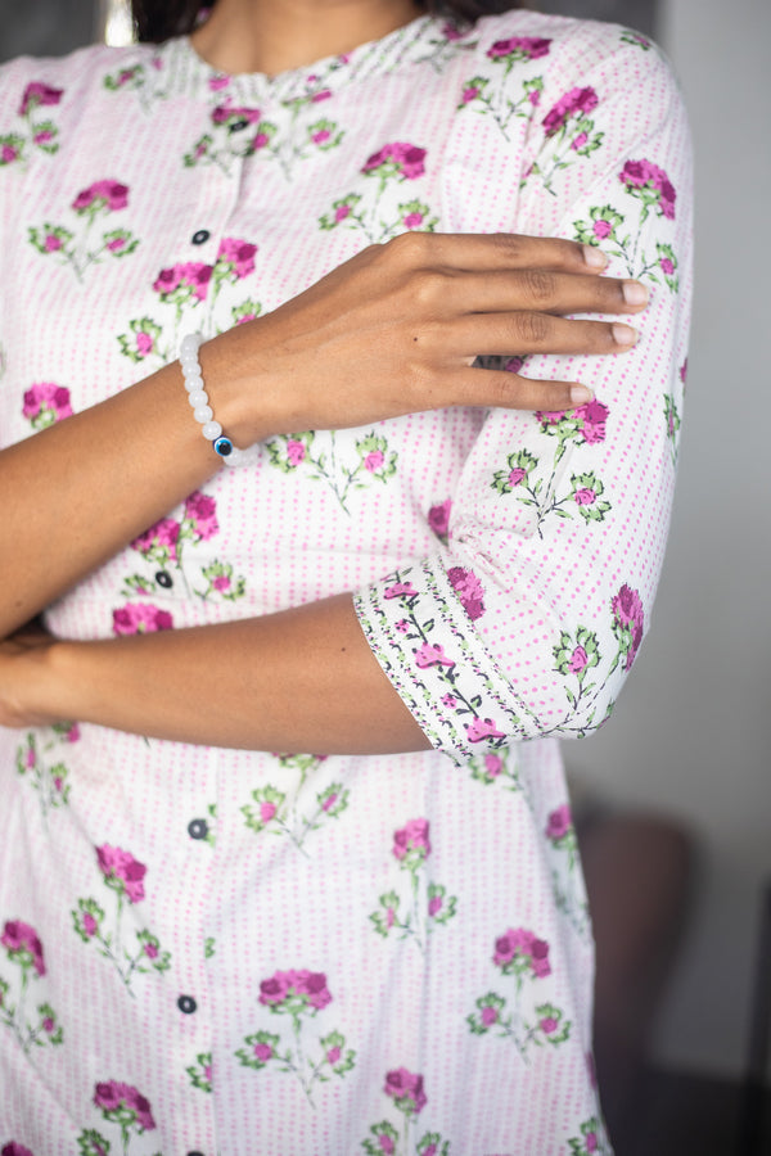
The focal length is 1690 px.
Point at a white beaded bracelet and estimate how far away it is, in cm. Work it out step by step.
Location: (204, 406)
Opposite edges: (181, 341), (234, 465)
Size in pixels = √((234 - 181)² + (465 - 341)²) = 135 px
True size ≈ 5.4 cm
Depth = focal length · true size / size in pixels = 1690 · 5.4 / 135 = 67.6 cm
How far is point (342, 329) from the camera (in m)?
0.66
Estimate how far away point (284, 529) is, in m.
0.70
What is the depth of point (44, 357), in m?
0.74
